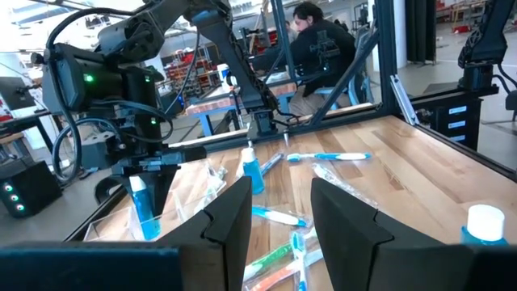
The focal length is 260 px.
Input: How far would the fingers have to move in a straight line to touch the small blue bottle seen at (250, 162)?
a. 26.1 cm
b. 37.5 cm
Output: b.
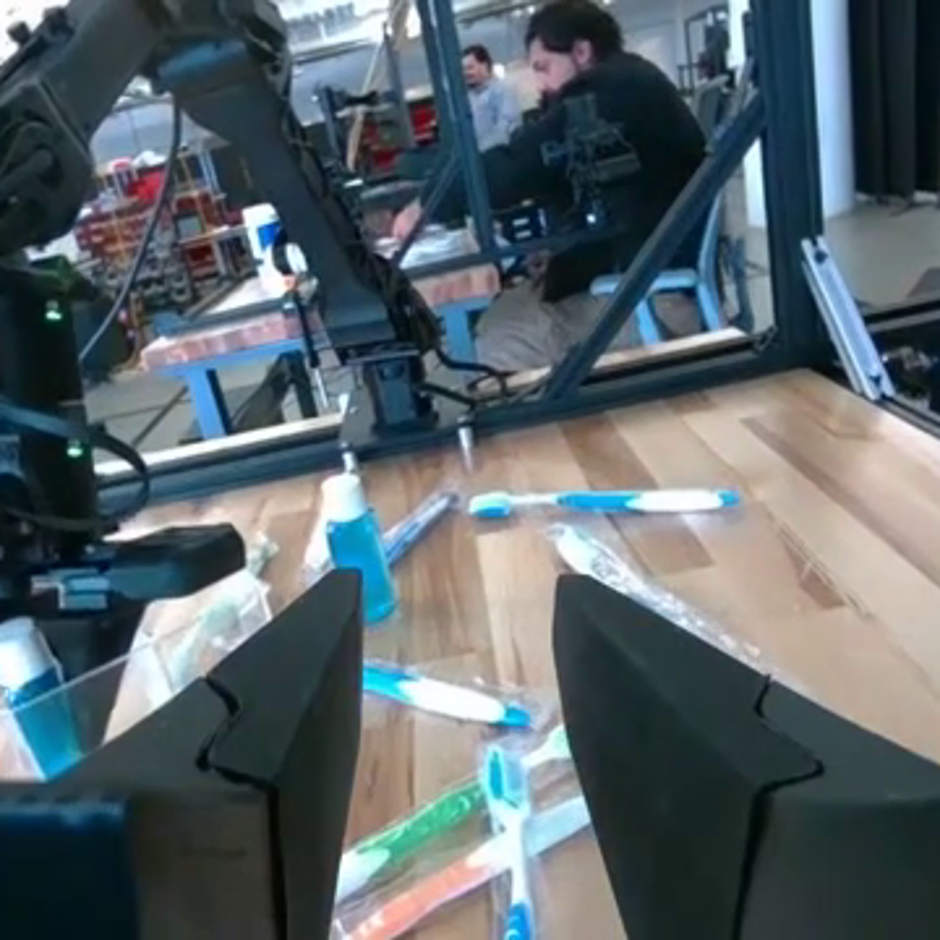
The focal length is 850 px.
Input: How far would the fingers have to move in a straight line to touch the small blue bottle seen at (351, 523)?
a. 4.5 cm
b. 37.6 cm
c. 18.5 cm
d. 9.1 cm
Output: b.
